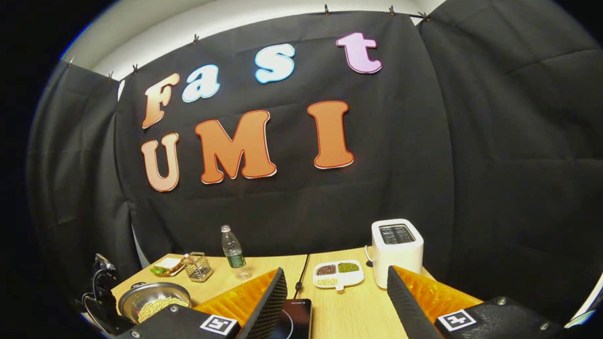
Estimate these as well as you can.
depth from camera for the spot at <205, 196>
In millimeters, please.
About 880 mm.

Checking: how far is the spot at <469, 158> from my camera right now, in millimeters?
681 mm, roughly.

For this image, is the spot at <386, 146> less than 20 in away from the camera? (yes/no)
no

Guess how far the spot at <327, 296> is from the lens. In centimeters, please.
44.9 cm.

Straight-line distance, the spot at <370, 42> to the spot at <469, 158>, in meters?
Around 0.777 m, point to point.

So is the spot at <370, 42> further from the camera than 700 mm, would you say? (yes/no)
yes

